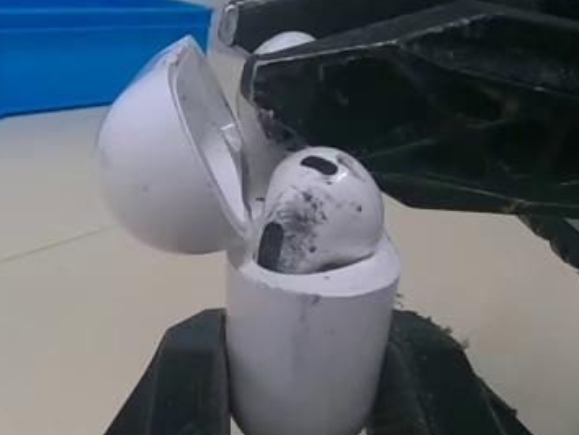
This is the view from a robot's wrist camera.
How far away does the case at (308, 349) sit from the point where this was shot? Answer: That's 0.069 meters.
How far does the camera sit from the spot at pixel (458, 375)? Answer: Looks like 0.071 meters.
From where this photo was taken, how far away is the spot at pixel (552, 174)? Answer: About 0.088 meters.
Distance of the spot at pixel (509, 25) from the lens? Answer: It's about 0.079 meters away.
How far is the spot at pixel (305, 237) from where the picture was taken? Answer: 0.069 meters, roughly.
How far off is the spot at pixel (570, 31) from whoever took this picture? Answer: Estimated at 0.081 meters.
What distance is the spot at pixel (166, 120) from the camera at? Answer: The camera is 0.066 meters from the spot at pixel (166, 120).
